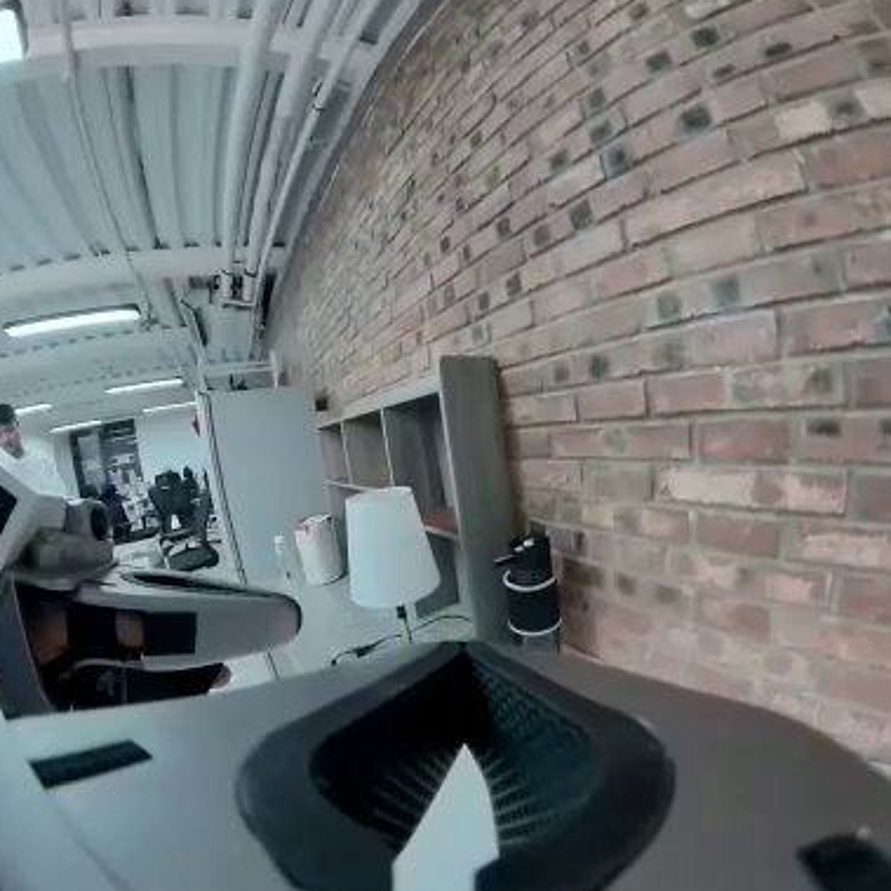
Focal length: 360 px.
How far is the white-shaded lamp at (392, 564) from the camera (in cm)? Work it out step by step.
True size ≈ 13.4 cm
Opposite edges: (351, 568), (433, 561)
Size in pixels = sqrt((433 - 351)^2 + (568 - 561)^2) = 82 px
Depth = focal length * true size / size in pixels = 360 * 13.4 / 82 = 58.8 cm
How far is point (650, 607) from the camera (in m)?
0.488
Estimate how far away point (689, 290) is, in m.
0.360
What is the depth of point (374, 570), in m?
0.545
